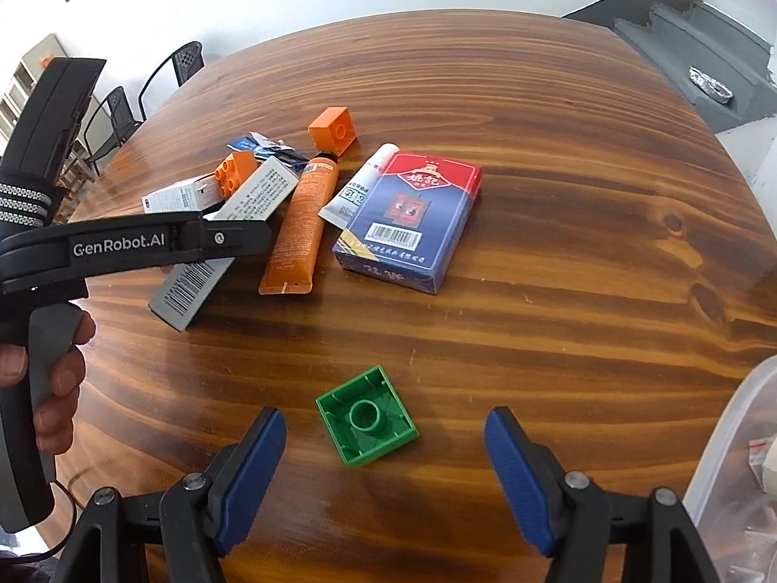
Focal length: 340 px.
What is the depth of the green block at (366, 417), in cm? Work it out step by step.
Physical size ≈ 3.3 cm
Opposite edges: (331, 437), (400, 399)
Apparent size = √((400 − 331)² + (437 − 399)²) = 79 px
Depth = focal length × physical size / apparent size = 340 × 3.3 / 79 = 14.2 cm
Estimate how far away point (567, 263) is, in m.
0.167
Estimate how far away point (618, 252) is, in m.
0.163
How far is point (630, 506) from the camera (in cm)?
6.5
